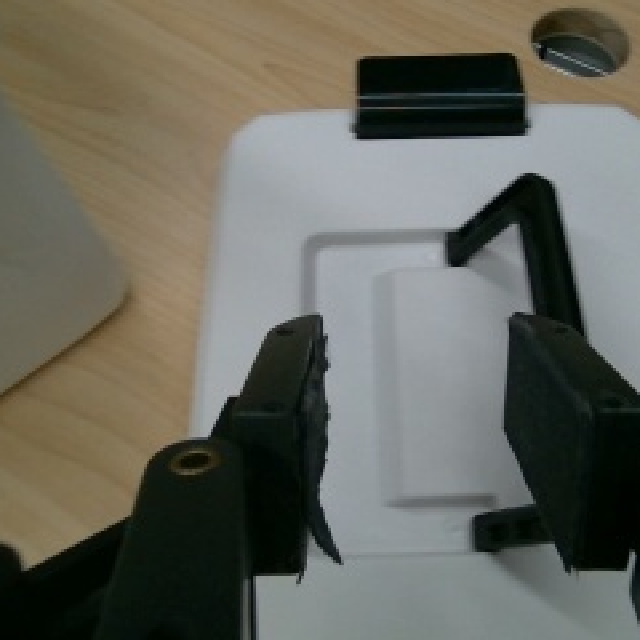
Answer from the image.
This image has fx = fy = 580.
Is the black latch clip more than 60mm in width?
No
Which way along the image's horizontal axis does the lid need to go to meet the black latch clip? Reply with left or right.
left
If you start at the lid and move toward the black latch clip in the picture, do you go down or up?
up
